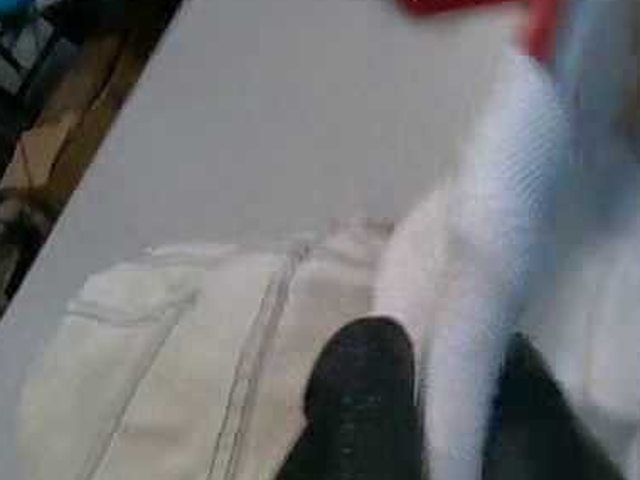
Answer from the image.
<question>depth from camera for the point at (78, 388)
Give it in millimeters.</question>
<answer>374 millimeters</answer>
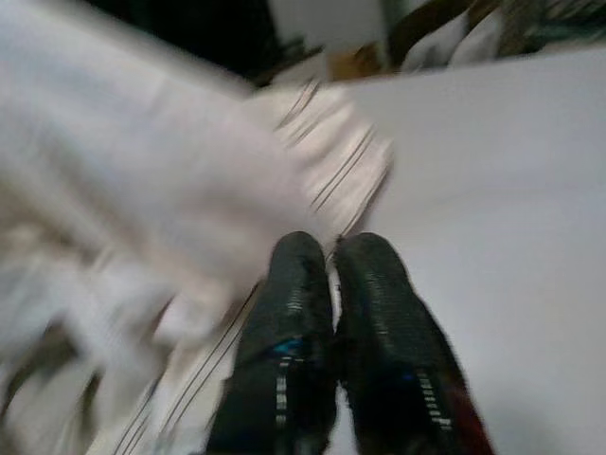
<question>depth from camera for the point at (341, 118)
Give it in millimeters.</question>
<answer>386 millimeters</answer>
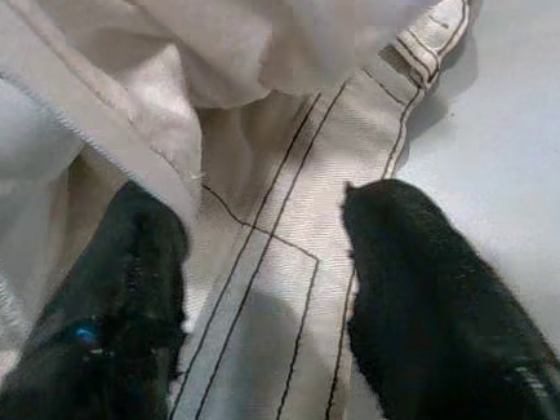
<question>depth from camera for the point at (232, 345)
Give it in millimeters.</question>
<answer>122 millimeters</answer>
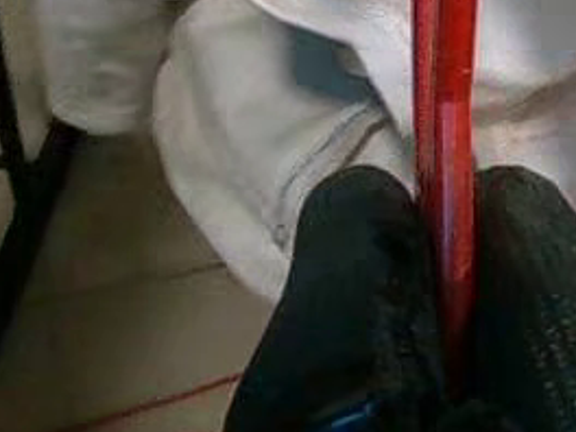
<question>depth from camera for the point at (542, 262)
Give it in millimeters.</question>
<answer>72 millimeters</answer>
